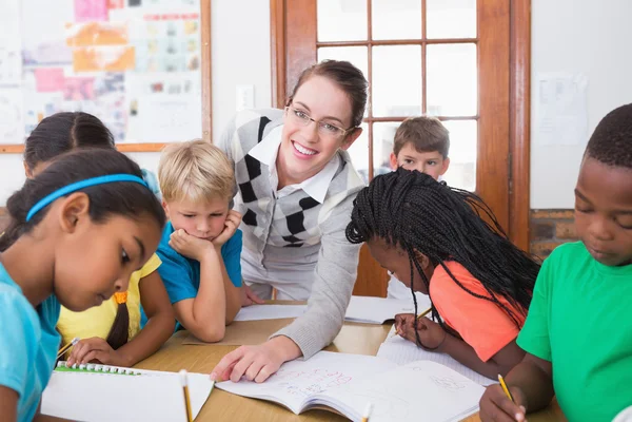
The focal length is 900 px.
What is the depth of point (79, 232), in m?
1.528
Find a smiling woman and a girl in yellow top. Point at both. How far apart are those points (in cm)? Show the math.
Smiling woman: at (297, 212), depth ≈ 248.0 cm
Girl in yellow top: at (144, 284), depth ≈ 211.5 cm
Difference across the image ≈ 39.0 cm
Depth difference = 248.0 − 211.5 = 36.5 cm
Total distance = √(difference across the image² + depth difference²) = √(39.0² + 36.5²) = 53.4 cm
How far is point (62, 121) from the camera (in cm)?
219.3
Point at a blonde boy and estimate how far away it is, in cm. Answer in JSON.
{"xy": [199, 237], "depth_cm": 229.3}
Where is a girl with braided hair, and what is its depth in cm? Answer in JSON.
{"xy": [448, 267], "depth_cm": 194.6}
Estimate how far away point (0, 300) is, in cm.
143.8
